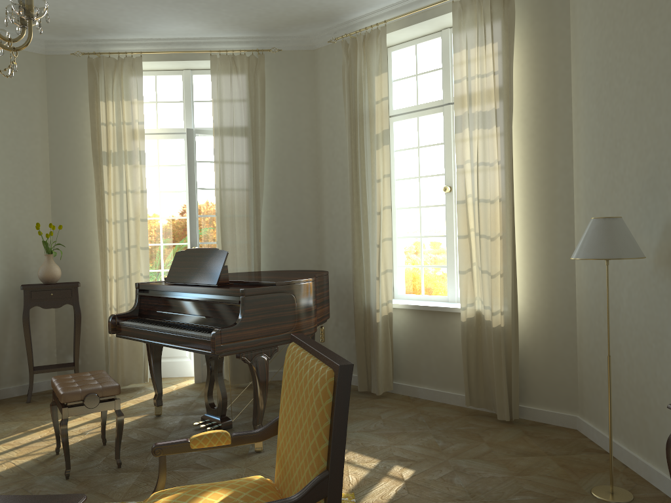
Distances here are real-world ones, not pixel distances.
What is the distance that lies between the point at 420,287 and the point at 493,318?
1.21 metres

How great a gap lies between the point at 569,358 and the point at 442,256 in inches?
60.8

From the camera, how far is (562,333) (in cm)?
442

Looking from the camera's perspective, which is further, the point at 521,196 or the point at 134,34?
the point at 134,34

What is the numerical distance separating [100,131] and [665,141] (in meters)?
5.08

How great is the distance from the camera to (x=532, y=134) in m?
4.53

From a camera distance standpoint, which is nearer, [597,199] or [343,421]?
[343,421]

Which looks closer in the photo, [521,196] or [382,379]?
[521,196]

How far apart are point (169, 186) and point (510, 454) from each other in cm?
446

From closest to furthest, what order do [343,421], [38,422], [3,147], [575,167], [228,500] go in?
[343,421], [228,500], [575,167], [38,422], [3,147]

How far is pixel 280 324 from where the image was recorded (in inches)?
163

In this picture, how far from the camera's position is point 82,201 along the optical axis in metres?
6.09

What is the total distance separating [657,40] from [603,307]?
1697 millimetres

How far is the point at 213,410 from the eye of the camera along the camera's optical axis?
465 centimetres

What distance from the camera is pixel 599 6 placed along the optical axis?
386 cm

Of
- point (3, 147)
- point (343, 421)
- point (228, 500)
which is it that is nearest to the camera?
point (343, 421)

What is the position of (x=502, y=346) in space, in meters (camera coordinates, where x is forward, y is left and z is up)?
(4.52, -1.30, -0.74)

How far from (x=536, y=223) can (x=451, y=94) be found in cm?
156

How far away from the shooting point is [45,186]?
605 centimetres

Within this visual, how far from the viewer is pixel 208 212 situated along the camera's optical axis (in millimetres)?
6229

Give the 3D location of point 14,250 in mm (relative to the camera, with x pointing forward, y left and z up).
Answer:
(5824, 3222, 10)

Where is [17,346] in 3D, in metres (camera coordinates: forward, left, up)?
(5.84, 3.20, -0.95)

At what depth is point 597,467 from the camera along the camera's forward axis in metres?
3.64
